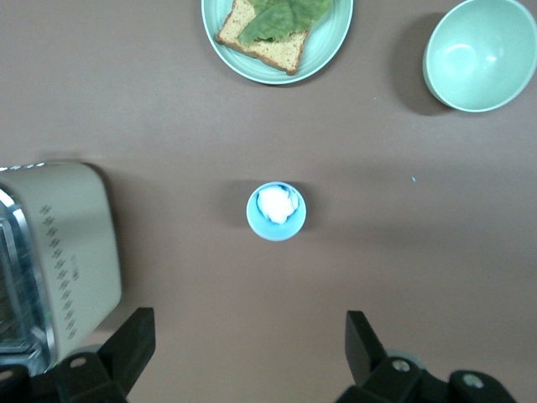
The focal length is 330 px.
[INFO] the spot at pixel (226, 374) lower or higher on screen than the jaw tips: lower
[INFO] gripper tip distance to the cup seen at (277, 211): 313 mm
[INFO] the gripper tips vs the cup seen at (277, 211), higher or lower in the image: lower
